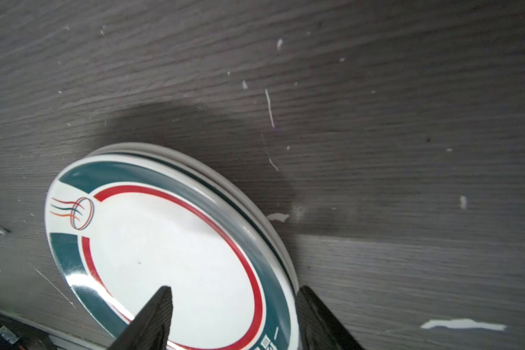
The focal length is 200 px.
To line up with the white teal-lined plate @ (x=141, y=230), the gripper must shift left.
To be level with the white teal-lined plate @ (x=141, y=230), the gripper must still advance 4 centimeters.
